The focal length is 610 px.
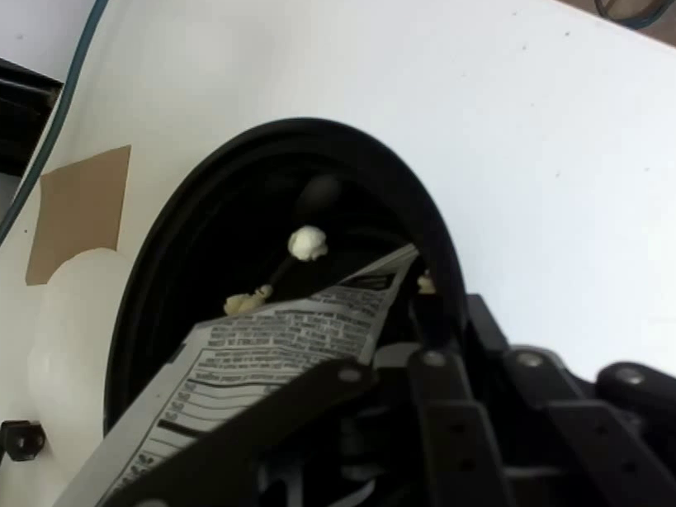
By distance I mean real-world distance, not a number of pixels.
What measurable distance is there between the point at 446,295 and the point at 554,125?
0.108 m

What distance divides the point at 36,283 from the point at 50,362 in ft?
0.437

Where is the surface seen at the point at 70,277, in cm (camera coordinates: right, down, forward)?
(-19.1, 1.7, 43.1)

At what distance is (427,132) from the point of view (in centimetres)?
27.0

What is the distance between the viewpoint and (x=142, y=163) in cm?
44.9

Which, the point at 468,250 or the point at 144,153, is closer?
the point at 468,250

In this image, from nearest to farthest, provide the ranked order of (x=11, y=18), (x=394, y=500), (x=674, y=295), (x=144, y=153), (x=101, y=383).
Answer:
(x=394, y=500) < (x=674, y=295) < (x=101, y=383) < (x=144, y=153) < (x=11, y=18)

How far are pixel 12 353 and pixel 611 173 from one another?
532mm

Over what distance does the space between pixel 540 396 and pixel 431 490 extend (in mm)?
42

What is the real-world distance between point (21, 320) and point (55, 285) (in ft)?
0.473

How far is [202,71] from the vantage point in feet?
1.363

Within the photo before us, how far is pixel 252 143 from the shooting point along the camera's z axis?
221mm

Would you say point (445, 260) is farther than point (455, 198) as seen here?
No

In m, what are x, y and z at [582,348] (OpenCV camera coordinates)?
(0.083, 0.033, 0.206)

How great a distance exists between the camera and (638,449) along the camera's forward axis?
0.302ft

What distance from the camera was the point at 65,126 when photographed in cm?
56.8

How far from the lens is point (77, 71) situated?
0.544m

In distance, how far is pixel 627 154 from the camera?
20.9 cm

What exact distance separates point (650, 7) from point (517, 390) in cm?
113.4

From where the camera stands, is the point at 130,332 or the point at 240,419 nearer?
the point at 240,419

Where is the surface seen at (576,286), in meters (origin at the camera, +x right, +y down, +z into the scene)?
(0.083, 0.011, 0.212)

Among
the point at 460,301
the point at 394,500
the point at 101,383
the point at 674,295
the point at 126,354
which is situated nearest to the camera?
the point at 394,500

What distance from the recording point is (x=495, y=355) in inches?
5.24
